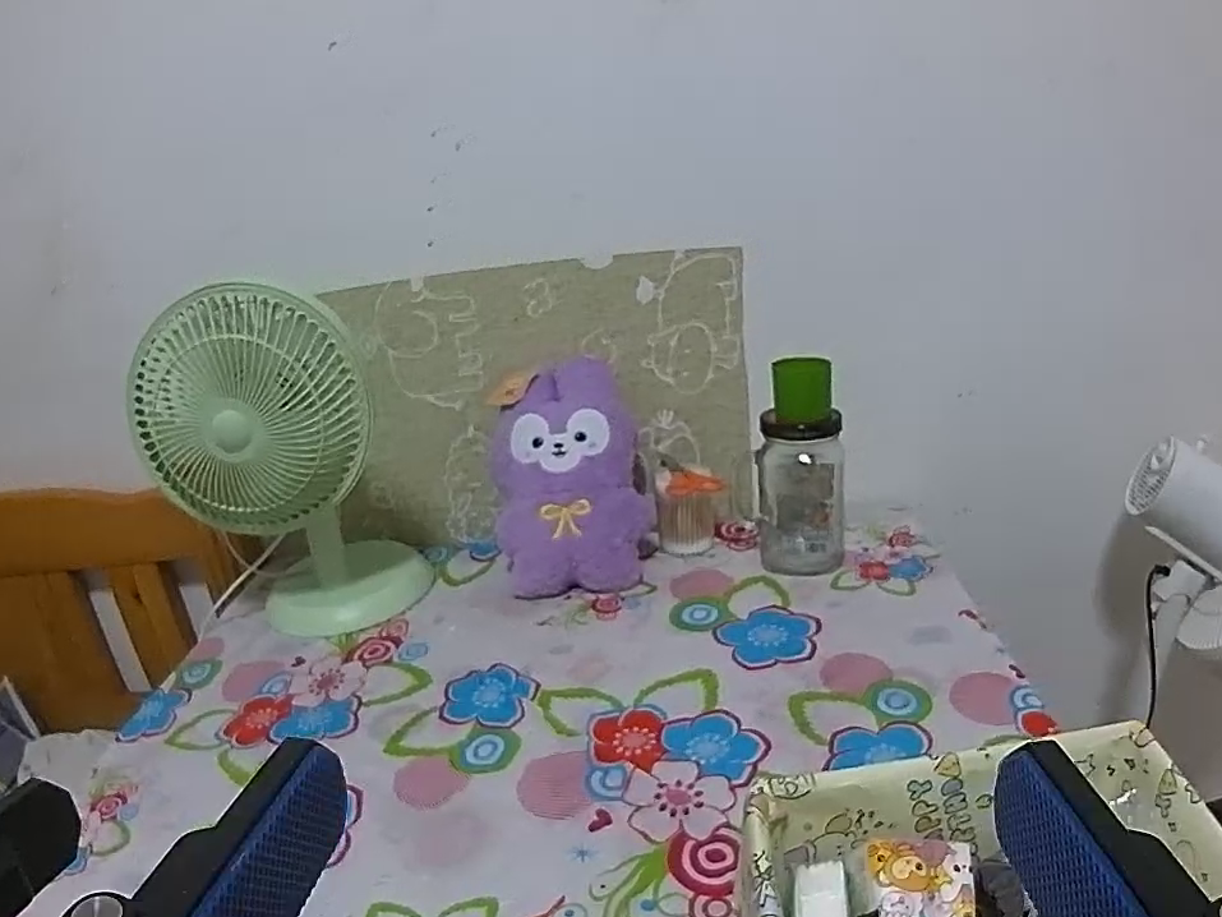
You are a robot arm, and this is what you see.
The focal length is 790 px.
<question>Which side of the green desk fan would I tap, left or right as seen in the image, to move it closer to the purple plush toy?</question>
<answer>left</answer>
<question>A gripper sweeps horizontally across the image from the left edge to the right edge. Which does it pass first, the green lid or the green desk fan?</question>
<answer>the green desk fan</answer>
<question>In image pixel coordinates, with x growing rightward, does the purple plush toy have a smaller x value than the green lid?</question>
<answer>yes</answer>
